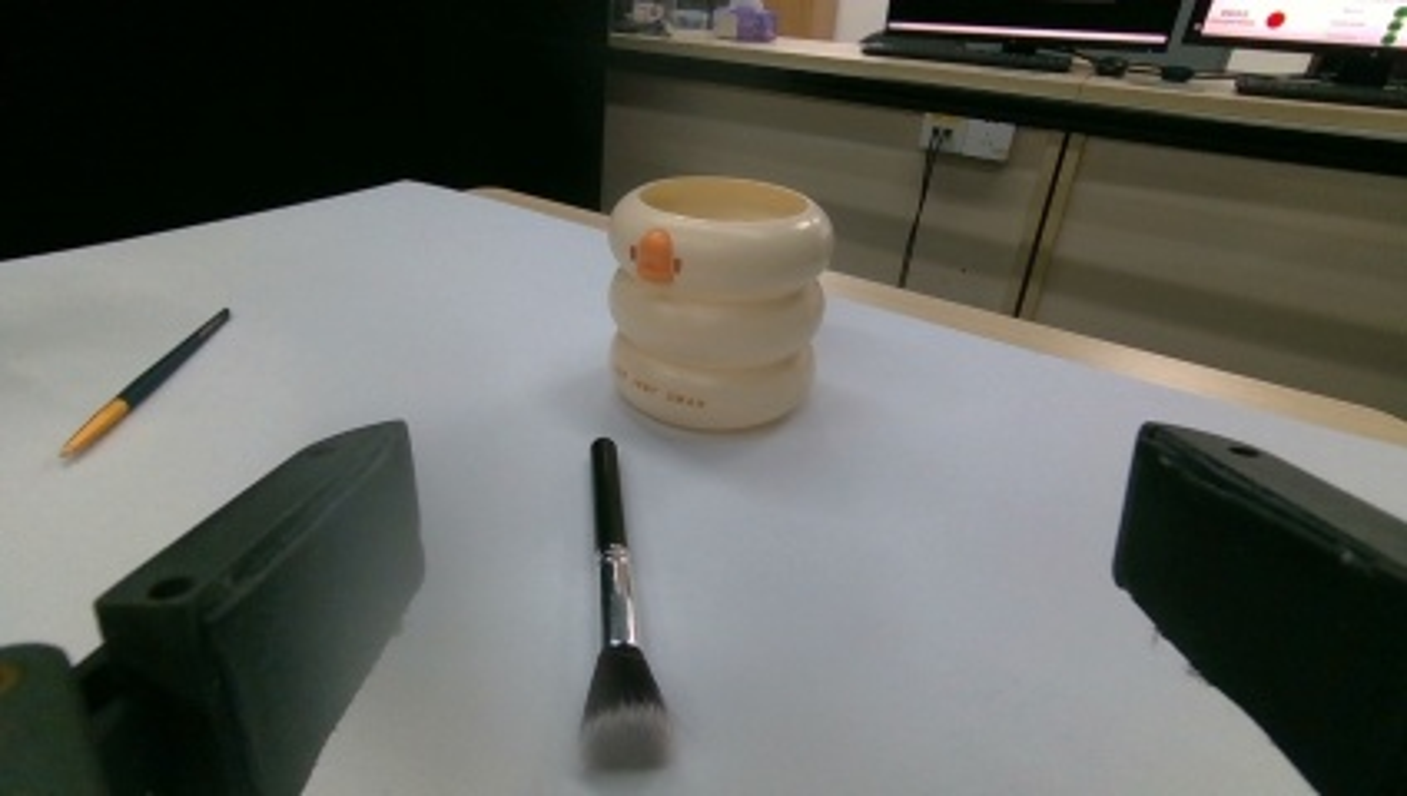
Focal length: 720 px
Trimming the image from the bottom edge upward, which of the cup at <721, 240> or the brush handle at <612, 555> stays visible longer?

the cup

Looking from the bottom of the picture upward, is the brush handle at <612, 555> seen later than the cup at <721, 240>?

no

